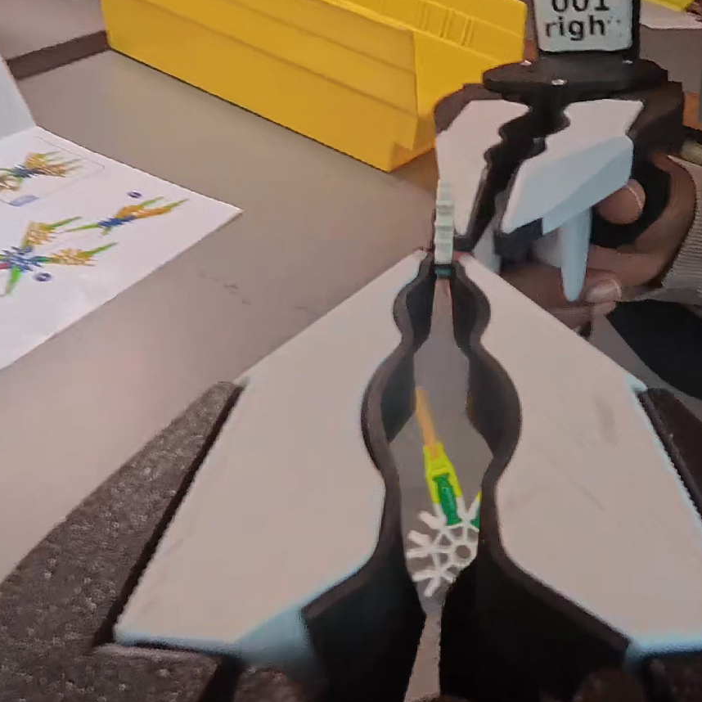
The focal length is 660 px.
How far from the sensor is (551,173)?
17.5 cm

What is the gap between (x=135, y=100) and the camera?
50.3 centimetres

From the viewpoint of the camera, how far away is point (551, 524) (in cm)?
7.4

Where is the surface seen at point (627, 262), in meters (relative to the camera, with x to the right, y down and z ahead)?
(0.136, -0.043, 0.300)

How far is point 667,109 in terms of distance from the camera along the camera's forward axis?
207mm

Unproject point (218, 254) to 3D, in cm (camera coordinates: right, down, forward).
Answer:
(-6.7, -5.3, 37.0)

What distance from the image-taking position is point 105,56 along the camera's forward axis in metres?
0.55

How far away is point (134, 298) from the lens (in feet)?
1.09

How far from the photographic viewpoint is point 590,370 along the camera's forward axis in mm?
96

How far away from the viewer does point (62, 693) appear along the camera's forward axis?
65 mm

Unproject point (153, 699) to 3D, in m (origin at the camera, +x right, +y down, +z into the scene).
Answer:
(-0.017, 0.031, 0.064)

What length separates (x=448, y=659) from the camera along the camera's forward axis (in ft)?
0.69
